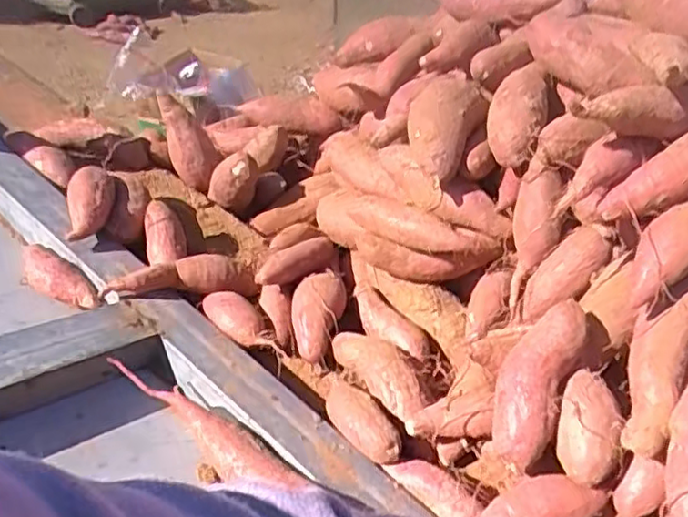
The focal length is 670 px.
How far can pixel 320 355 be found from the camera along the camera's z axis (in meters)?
0.62

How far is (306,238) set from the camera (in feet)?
2.36

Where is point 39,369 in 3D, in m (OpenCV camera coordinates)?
(-0.233, 0.085, 0.511)

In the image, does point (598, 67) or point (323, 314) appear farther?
point (323, 314)

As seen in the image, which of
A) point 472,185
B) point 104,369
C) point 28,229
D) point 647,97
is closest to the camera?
point 647,97

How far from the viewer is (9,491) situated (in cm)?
17.4

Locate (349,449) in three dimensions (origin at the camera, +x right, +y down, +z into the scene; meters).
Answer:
(0.004, 0.154, 0.537)

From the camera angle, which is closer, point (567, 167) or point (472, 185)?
point (567, 167)

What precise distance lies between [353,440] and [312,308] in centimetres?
14.0

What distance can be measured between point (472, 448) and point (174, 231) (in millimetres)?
372

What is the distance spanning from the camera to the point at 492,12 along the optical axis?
0.72 m

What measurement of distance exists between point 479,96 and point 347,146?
19.4 cm

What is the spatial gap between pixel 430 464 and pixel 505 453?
0.07 metres

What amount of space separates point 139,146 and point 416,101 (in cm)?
39.9

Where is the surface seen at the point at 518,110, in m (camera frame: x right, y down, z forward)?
(0.153, -0.130, 0.584)

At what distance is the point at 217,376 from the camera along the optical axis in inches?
22.36

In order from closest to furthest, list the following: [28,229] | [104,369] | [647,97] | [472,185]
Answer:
[647,97] < [104,369] < [472,185] < [28,229]

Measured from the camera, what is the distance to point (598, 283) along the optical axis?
1.874 ft

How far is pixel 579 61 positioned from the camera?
0.57 m

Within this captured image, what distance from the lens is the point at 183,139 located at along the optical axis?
32.51 inches

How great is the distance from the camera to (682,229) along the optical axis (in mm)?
503

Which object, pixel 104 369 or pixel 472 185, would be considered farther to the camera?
pixel 472 185

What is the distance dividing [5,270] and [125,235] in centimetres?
11.8
